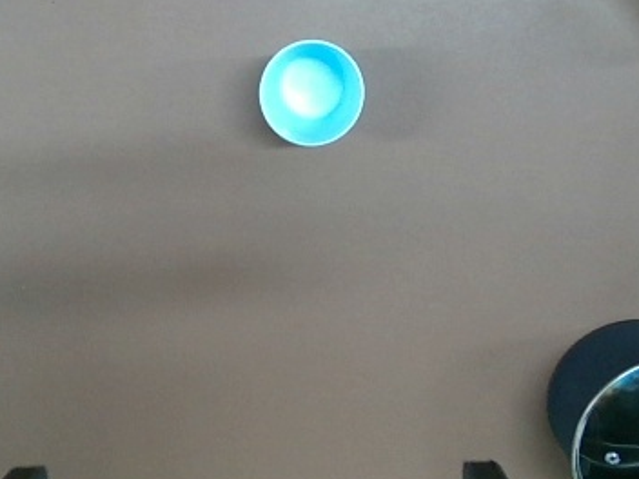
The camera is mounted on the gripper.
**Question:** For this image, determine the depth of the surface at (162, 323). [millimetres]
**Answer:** 645 millimetres

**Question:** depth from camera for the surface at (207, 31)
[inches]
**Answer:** 22.7 inches

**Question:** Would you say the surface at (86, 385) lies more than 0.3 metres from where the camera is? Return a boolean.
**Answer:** true

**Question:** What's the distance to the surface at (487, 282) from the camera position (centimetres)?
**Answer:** 63.6 centimetres

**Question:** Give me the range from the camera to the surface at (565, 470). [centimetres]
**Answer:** 69.0 centimetres

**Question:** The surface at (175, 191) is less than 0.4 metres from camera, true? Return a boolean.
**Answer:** false

